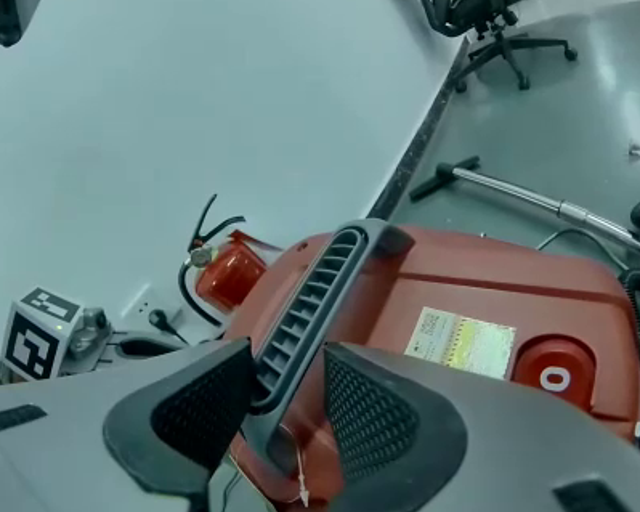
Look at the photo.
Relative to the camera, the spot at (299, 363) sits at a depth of 9.6 cm.
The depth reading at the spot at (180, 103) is 37.9 cm.
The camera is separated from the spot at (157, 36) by 31.0 cm.
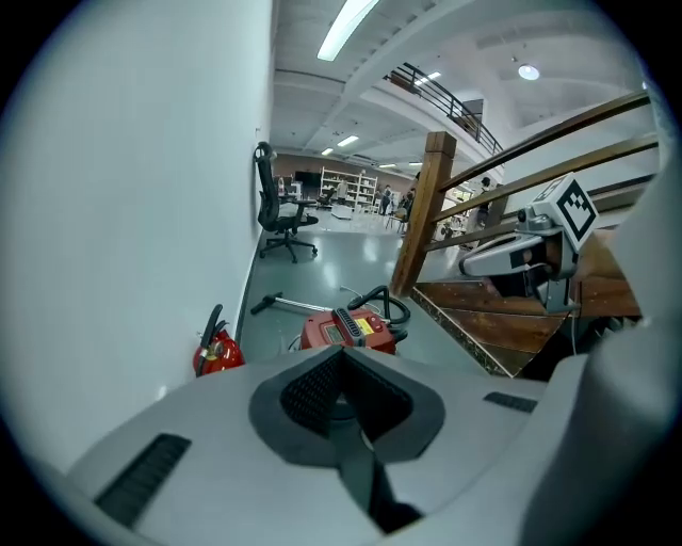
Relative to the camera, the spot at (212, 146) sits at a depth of 40.9 cm.
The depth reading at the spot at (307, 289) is 126.1 cm.
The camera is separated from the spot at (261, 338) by 78.1 cm.
